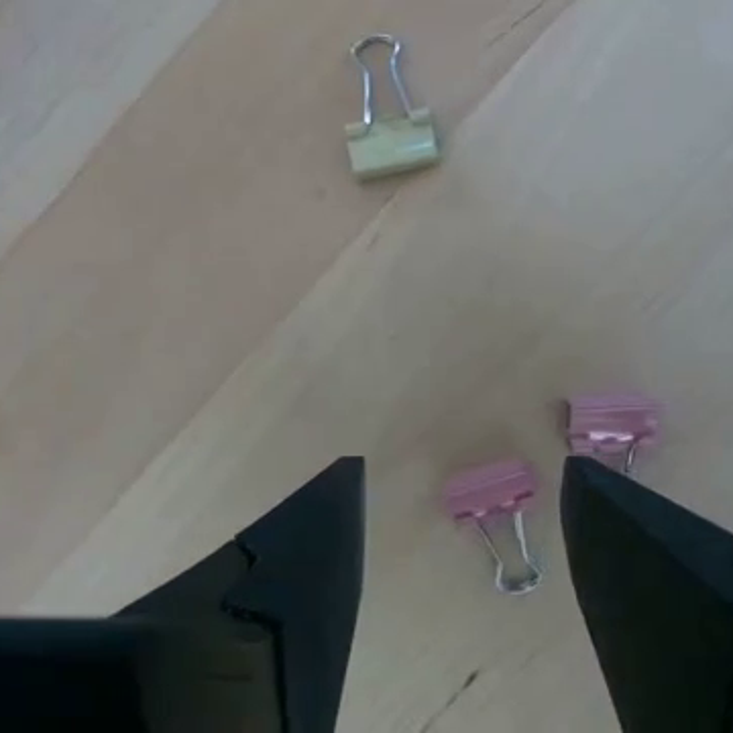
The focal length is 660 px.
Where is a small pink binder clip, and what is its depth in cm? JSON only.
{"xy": [613, 428], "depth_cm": 11.8}
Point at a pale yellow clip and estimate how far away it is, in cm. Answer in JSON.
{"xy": [391, 141], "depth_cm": 11.7}
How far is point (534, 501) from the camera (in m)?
0.12
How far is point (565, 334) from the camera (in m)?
0.12
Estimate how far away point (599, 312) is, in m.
0.12
